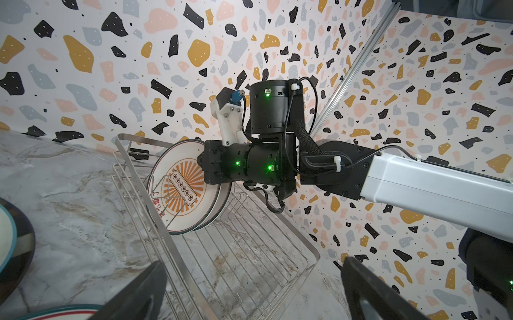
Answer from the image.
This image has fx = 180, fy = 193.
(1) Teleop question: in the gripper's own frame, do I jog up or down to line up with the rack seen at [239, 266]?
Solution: Down
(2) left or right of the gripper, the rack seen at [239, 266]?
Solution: Left
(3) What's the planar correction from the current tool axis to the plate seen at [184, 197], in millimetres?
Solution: Left: 135 millimetres, down: 122 millimetres
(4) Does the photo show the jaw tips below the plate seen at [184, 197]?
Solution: Yes
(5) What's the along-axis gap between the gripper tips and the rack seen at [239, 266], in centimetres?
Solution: 21.0 centimetres
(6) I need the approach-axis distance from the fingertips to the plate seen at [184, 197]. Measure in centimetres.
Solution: 24.0 centimetres
